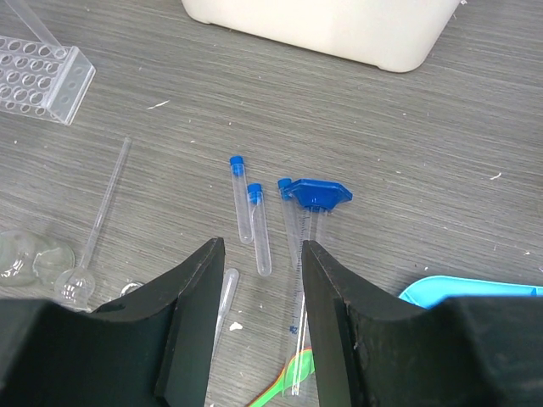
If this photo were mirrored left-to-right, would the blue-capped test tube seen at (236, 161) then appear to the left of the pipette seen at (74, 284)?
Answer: Yes
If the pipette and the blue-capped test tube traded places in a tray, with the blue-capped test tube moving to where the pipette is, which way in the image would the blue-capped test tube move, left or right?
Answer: Left
